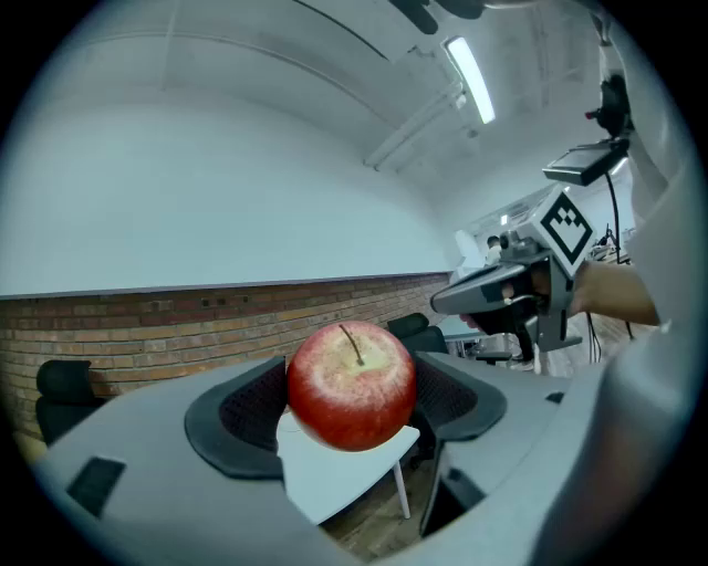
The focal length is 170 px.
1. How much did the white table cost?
I can't tell the table's price from the photo.
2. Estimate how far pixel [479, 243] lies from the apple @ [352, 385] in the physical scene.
477.3 centimeters
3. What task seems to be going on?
Picking up an apple with a gripper
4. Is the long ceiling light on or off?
The ceiling light is on.
